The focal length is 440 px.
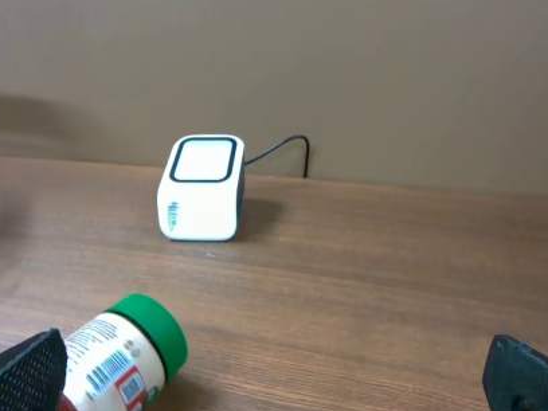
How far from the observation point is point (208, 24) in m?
0.586

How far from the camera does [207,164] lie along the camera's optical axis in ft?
1.662

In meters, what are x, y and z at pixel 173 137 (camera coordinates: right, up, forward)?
(-0.157, 0.107, 0.681)

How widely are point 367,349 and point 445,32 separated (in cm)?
39.0

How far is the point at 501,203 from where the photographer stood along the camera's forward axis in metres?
0.563

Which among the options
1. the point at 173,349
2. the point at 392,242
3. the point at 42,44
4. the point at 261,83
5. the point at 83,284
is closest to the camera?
the point at 173,349

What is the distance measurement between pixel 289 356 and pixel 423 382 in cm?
10.0

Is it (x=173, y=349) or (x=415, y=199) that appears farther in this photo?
(x=415, y=199)

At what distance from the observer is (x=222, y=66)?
60.8 cm

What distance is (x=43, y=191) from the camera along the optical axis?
2.091ft

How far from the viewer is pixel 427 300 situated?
397mm

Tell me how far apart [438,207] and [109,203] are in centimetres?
43.6

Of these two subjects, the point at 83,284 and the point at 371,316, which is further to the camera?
the point at 83,284

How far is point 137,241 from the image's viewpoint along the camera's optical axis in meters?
0.503

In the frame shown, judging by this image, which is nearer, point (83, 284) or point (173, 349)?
point (173, 349)

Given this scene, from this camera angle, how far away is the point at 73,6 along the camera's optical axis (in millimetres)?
621

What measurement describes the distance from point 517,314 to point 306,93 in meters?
0.371

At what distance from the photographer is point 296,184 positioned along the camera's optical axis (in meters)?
0.629

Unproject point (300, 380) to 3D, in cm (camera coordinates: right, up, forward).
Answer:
(1.9, -12.8, 32.0)

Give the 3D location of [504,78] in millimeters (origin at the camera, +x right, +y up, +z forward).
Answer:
(282, 156, 526)

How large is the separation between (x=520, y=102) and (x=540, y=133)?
50 millimetres

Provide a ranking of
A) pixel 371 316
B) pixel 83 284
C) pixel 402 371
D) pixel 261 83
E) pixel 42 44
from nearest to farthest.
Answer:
1. pixel 402 371
2. pixel 371 316
3. pixel 83 284
4. pixel 261 83
5. pixel 42 44

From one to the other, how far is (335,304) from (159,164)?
42.8 cm
